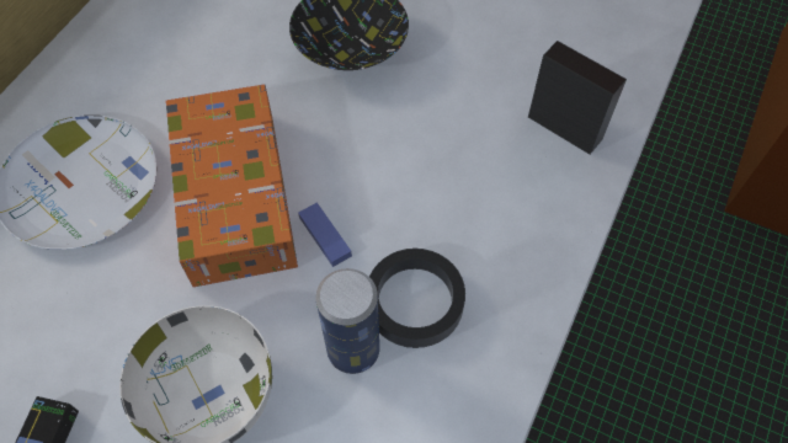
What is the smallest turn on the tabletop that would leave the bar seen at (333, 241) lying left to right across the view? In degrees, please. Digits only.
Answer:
57
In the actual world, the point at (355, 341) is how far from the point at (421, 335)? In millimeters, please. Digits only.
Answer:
96
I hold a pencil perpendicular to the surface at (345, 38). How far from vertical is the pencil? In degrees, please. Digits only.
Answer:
0
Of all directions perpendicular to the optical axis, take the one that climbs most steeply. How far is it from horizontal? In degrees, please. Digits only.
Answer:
30
